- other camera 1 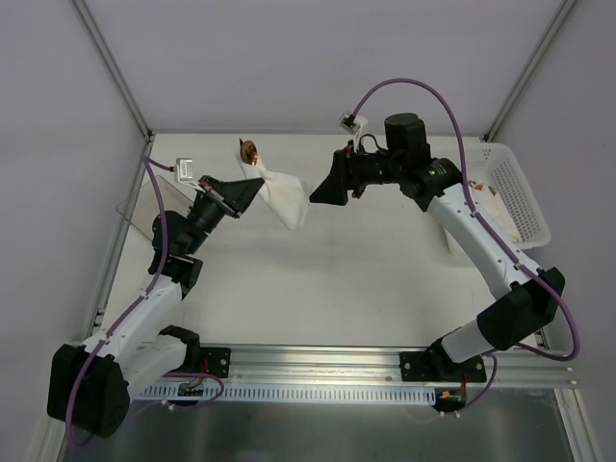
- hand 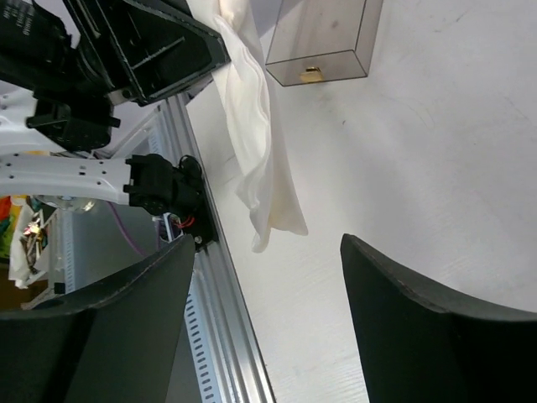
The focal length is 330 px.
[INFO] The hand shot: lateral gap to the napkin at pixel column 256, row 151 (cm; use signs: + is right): -0.7
